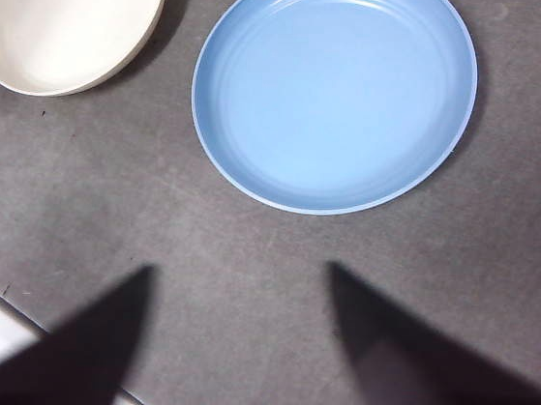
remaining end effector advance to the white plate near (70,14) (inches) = 13.3
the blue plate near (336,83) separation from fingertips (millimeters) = 244
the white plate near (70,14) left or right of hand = left
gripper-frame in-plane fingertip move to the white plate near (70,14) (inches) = left by 6.3, up by 2.4
